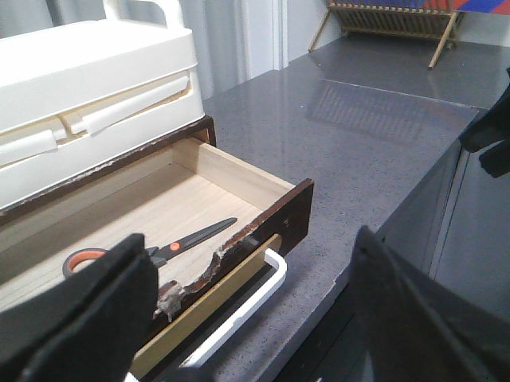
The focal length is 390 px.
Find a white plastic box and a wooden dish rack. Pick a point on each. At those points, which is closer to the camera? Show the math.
White plastic box: pixel (92, 89), depth ≈ 37.2 cm
Wooden dish rack: pixel (433, 19), depth ≈ 123.6 cm
Comparison: 37.2 < 123.6
Closer: white plastic box
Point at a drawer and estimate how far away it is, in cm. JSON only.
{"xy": [169, 189], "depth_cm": 51.2}
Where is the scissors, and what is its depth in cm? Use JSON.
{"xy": [160, 256], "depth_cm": 41.0}
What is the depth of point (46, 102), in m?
0.344
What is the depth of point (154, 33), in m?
0.444
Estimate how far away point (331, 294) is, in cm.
51.2
